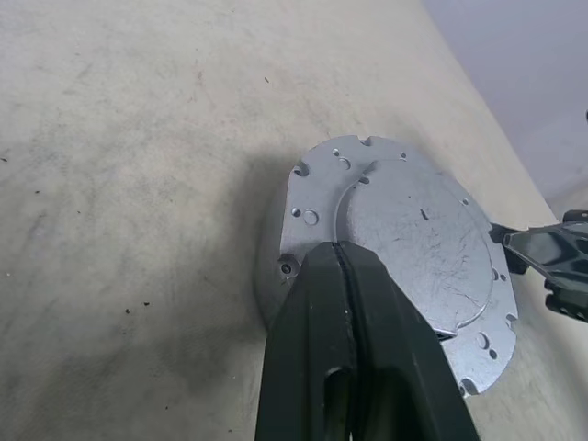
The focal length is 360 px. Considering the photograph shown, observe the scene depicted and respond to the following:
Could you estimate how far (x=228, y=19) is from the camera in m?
0.197

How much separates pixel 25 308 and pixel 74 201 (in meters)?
0.032

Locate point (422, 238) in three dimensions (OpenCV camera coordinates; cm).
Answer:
(4.4, 0.6, 12.4)

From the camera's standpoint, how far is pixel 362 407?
60mm

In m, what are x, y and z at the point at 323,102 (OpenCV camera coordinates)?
(0.018, -0.074, 0.222)

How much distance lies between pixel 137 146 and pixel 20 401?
8.1 centimetres

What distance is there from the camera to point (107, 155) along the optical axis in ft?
0.381

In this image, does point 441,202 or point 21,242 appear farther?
point 441,202

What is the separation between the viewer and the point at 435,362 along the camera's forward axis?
60 mm

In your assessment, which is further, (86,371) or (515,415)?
(515,415)

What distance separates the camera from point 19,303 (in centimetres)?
8.5

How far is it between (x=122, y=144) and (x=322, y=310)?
94mm

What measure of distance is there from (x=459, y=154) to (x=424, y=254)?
242 millimetres

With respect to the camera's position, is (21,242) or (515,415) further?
(515,415)

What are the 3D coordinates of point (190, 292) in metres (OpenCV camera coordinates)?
(-0.032, 0.022, 0.110)

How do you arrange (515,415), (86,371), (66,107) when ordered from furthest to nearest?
(515,415), (66,107), (86,371)

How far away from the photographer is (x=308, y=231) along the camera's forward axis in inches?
4.27

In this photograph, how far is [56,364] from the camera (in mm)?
83

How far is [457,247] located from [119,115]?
0.129 metres

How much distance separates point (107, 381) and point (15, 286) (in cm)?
3.2

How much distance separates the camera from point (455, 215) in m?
0.139

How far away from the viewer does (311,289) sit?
0.071 metres

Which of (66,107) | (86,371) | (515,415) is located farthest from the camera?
(515,415)
